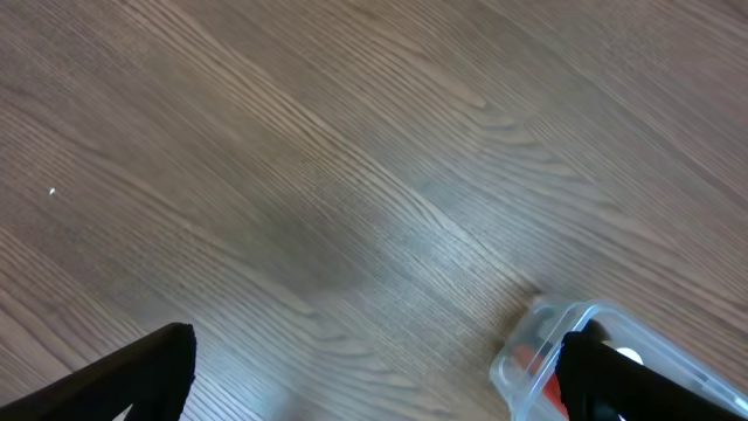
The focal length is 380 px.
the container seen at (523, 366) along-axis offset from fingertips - 20.7cm.
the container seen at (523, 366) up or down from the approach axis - Down.
